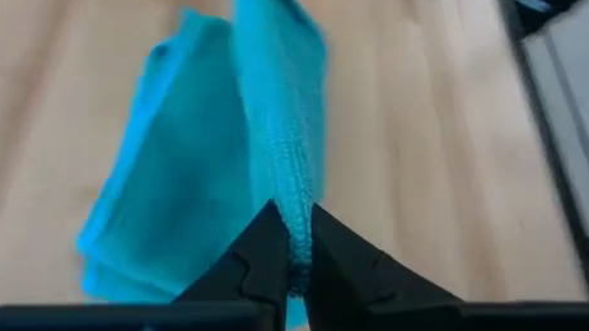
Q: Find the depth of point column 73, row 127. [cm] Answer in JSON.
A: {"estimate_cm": 16}
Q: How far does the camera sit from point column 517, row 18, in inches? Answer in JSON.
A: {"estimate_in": 15}
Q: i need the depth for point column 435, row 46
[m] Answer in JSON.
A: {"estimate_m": 0.31}
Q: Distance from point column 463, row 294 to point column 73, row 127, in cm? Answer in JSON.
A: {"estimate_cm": 21}
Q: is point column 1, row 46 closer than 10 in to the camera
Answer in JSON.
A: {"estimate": true}
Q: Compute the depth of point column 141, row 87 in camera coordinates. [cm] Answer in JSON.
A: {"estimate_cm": 19}
